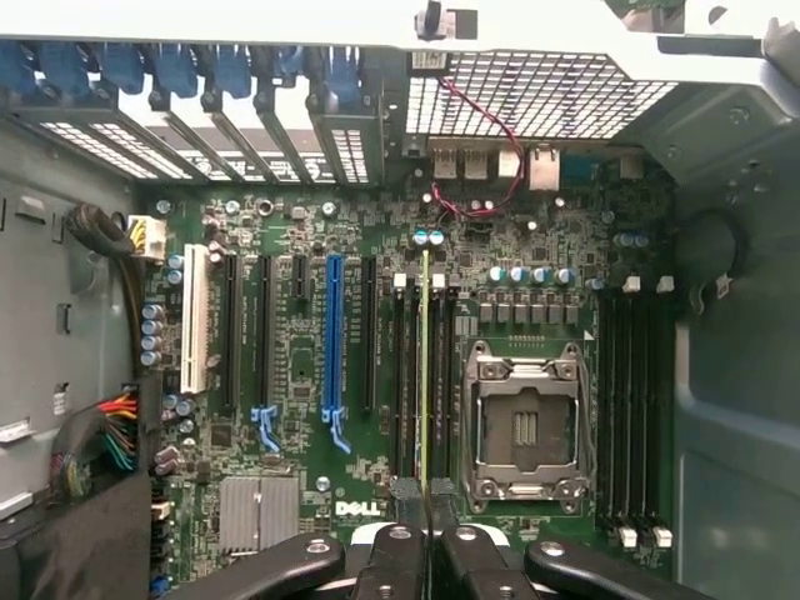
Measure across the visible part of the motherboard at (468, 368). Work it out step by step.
Real size ~ 30.7 cm
Edges: (163, 374), (668, 365)
Size in pixels = sqrt((668 - 163)**2 + (374 - 365)**2) = 505 px
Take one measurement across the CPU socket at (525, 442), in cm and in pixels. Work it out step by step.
Real size ~ 8.5 cm
Edges: (525, 358), (525, 500)
Size in pixels = 500 - 358 = 142 px
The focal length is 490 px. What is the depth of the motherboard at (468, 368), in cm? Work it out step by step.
Depth = focal length * real size / size in pixels = 490 * 30.7 / 505 = 29.8 cm
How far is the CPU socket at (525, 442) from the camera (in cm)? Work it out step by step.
Depth = focal length * real size / size in pixels = 490 * 8.5 / 142 = 29.3 cm
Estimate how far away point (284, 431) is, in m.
0.297
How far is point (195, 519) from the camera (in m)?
0.294
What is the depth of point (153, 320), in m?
0.292
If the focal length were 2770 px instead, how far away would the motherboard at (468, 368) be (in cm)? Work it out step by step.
Depth = focal length * real size / size in pixels = 2770 * 30.7 / 505 = 168.4 cm
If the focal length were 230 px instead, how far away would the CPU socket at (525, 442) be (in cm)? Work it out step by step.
Depth = focal length * real size / size in pixels = 230 * 8.5 / 142 = 13.8 cm
